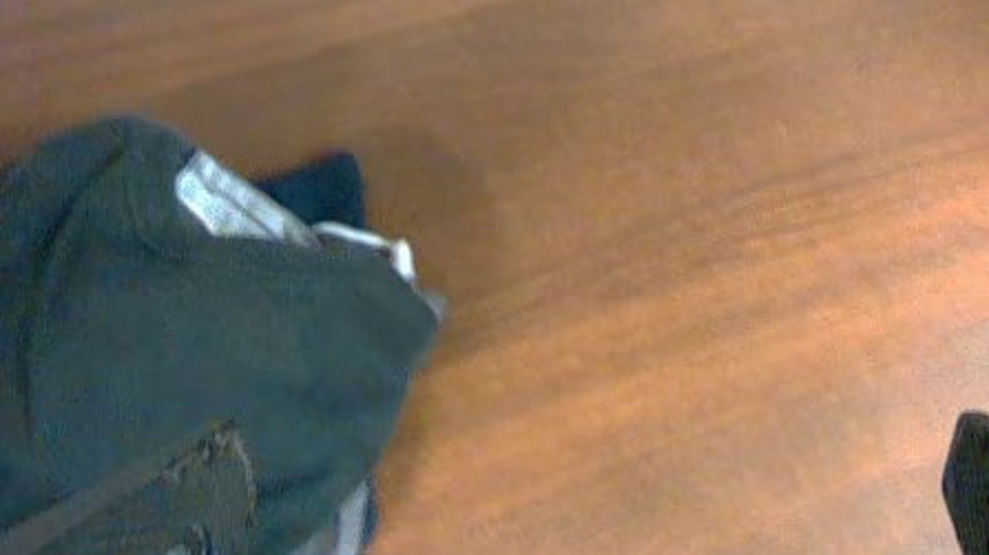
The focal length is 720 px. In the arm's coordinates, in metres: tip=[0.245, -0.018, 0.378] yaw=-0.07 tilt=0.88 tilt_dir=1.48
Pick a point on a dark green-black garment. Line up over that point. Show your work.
Dark green-black garment: at (107, 330)
Spot straight below the gripper: (581, 509)
Gap right in the picture ≈ -0.233 m
Gap up in the picture ≈ 0.073 m
Picture right, in the arm's axes = (cos(yaw), sin(yaw)) = (cos(-0.07), sin(-0.07)) = (0.998, -0.070)
Picture up, in the arm's axes = (-sin(yaw), cos(yaw)) = (0.070, 0.998)
Move = gap right * picture right + gap up * picture up = -0.233 * (0.998, -0.070) + 0.073 * (0.070, 0.998) = (-0.227, 0.089) m
Target = tip + move = (0.245, -0.018) + (-0.227, 0.089) = (0.018, 0.071) m
Distance to move = sqrt((-0.227)^2 + 0.089^2) = 0.244 m
Lined up already (within 0.02 m)? 0.244 >= 0.02, so no
